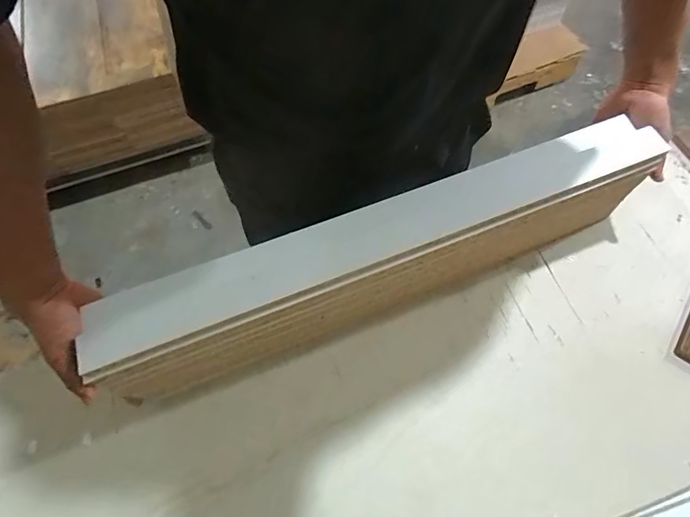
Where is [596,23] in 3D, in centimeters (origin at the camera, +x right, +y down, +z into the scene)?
(126.6, -118.0, 192.9)

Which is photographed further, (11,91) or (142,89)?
(142,89)

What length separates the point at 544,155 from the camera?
21.35 inches

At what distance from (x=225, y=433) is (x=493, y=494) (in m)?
0.363

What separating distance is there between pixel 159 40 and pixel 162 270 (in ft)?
2.632

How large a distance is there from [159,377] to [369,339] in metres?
0.282

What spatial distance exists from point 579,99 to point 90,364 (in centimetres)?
202.9

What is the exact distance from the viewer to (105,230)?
5.262ft

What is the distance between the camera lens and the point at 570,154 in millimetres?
533

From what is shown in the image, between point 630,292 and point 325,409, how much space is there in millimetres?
503

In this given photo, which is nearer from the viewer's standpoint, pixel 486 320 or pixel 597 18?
pixel 486 320

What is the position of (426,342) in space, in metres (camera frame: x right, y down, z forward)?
(0.122, 0.125, 0.587)

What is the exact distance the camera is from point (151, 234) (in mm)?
1615

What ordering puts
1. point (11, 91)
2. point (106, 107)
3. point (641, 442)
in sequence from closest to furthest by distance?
point (11, 91), point (641, 442), point (106, 107)

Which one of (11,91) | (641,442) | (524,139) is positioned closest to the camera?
(11,91)

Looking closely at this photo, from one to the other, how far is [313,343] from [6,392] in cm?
43.3

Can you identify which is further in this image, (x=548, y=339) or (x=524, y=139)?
(x=524, y=139)

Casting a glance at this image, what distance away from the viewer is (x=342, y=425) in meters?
0.555

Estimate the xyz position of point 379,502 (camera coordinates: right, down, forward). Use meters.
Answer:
(0.045, 0.315, 0.510)

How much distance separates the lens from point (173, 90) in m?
1.404

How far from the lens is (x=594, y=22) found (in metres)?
1.937

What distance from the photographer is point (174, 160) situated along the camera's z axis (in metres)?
1.647

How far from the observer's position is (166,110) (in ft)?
4.680
